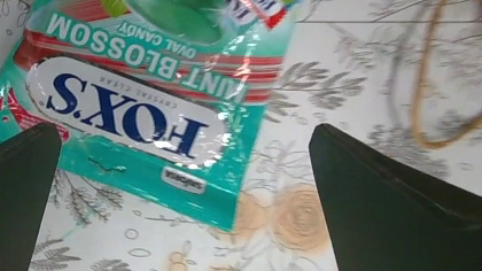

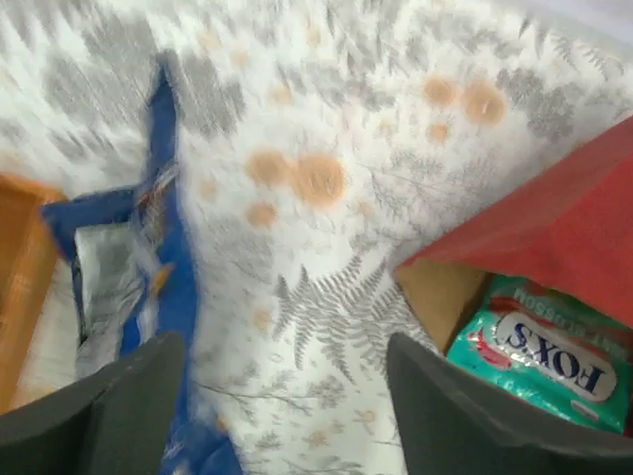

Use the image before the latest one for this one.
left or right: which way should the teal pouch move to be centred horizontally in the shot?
Right.

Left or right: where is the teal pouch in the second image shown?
Right.

